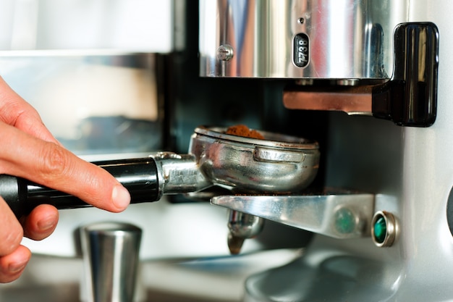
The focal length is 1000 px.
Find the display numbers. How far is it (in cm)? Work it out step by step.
Location: (301, 50)
Edges: (301, 33), (301, 66)
Size in pixels = 66 - 33 = 33 px
True size ~ 1.9 cm
Distance = focal length * true size / size in pixels = 1000 * 1.9 / 33 = 57.6 cm
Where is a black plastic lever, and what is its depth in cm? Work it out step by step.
Location: (411, 77)
Edges: (401, 125), (422, 22)
Size in pixels = sqrt((422 - 401)**2 + (125 - 22)**2) = 105 px
True size ~ 5.8 cm
Distance = focal length * true size / size in pixels = 1000 * 5.8 / 105 = 55.2 cm
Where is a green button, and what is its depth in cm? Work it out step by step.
Location: (380, 229)
Edges: (379, 242), (380, 216)
Size in pixels = sqrt((380 - 379)**2 + (242 - 216)**2) = 26 px
True size ~ 1.6 cm
Distance = focal length * true size / size in pixels = 1000 * 1.6 / 26 = 61.5 cm
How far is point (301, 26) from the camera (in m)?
0.558
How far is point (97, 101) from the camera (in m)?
0.672
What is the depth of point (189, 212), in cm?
70.1
